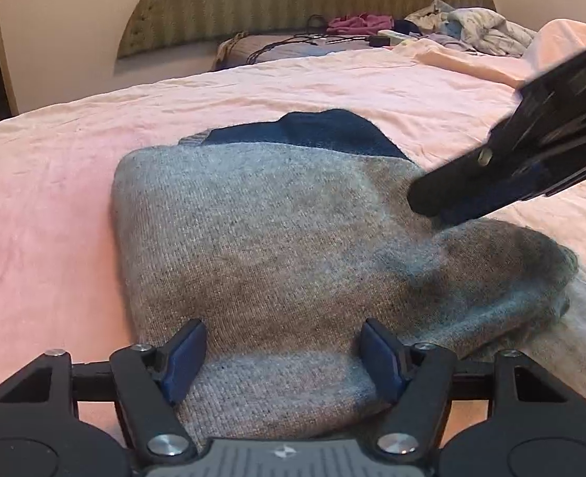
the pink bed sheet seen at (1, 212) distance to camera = 0.271 m.
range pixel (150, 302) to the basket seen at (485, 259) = Not found.
